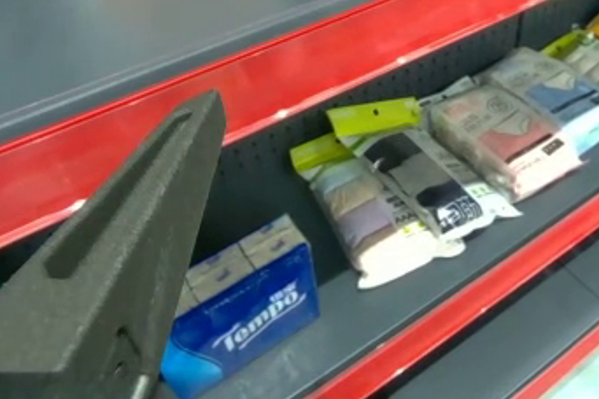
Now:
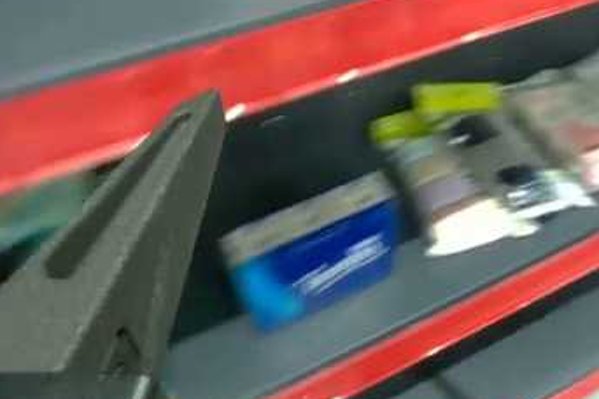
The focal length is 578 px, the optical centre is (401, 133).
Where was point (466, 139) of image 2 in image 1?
[383, 162]
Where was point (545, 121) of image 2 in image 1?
[465, 133]
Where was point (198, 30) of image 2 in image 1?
[32, 112]
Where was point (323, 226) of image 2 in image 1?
[239, 279]
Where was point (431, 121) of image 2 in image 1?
[350, 144]
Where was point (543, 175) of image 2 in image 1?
[468, 191]
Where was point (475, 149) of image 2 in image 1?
[396, 171]
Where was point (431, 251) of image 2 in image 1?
[362, 283]
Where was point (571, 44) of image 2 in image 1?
[484, 51]
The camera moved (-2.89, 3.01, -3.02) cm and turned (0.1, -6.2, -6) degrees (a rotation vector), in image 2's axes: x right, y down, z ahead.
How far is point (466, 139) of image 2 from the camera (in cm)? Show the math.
In image 1: (383, 162)
Lens distortion: small
Corrected for the turn = (383, 162) rotated by (-0.1, 6.2, 6) degrees = (443, 164)
Shift in y = 164 - 139 = 25 px
Pixels from centre = 164 - 133 = 31 px
Depth = (focal length * move down - pixels from centre * move ahead) / shift = (578 * 3.01 - 31 * (-3.02)) / 25 = (1739.78 - (-93.62)) / 25 = 1833.4 / 25 = 73.3 cm
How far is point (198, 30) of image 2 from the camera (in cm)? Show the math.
In image 1: (32, 112)
Lens distortion: small
Corrected for the turn = (32, 112) rotated by (-0.1, 6.2, 6) degrees = (118, 81)
Shift in x = 118 - 198 = -80 px
Pixels from centre = 118 - 401 = -283 px
Depth = (focal length * move right - pixels from centre * move ahead) / shift = (578 * (-2.89) - (-283) * (-3.02)) / (-80) = (-1670.42 - 854.66) / (-80) = -2525.08 / (-80) = 31.6 cm
